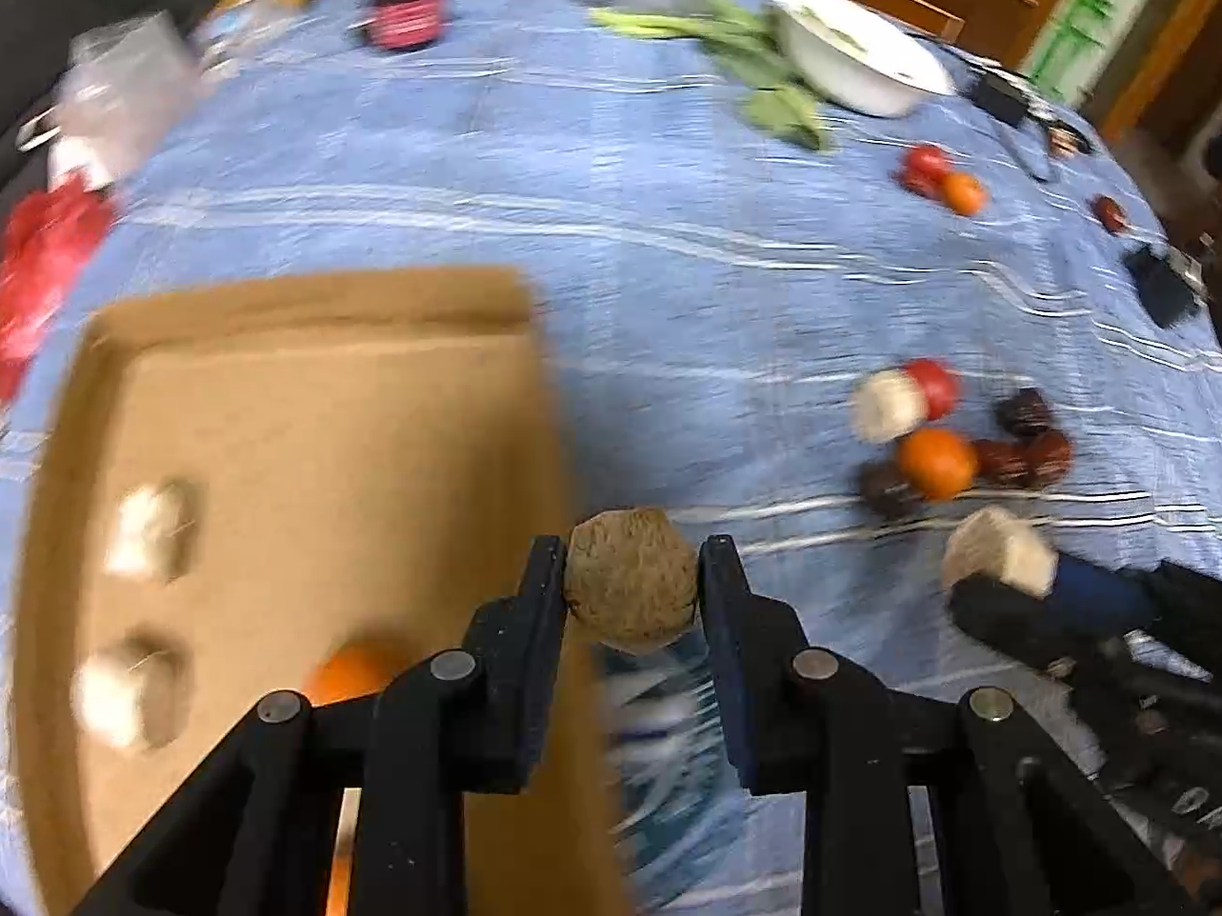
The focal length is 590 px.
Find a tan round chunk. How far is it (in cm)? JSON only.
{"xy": [628, 585], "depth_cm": 10.7}
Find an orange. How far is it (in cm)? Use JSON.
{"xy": [934, 461], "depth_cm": 21.8}
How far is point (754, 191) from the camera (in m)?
0.31
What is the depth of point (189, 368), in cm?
20.2
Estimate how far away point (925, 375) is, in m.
0.24
